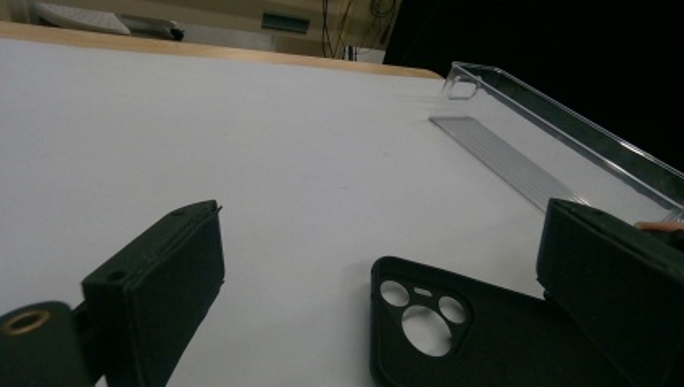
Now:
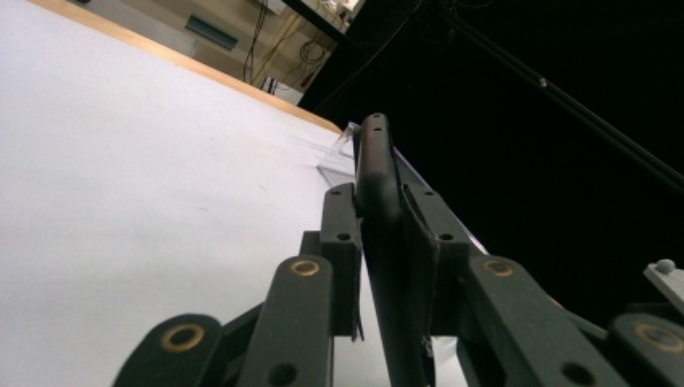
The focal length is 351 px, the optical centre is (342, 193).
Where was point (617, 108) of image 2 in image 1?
out of view
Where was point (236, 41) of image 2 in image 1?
[308, 22]
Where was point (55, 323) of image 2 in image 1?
[268, 308]
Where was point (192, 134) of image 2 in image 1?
[309, 122]
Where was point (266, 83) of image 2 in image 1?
[346, 52]
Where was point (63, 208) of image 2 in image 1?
[239, 215]
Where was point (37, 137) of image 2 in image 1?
[201, 162]
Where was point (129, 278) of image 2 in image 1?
[306, 262]
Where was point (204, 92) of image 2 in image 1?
[305, 80]
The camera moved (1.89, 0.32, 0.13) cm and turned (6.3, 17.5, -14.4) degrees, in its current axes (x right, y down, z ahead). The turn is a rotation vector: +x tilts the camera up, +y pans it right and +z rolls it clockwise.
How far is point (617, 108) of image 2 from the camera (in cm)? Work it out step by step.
In image 1: out of view, so can't triangulate
Depth ≈ 100.0 cm
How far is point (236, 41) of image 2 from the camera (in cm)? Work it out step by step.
In image 1: (308, 22)
Lens distortion: small
Corrected for the turn = (308, 22) rotated by (-6.3, -17.5, 14.4) degrees = (240, 42)
Shift in x = 240 - 236 = 4 px, too small to triangulate
Depth ≈ 150.4 cm
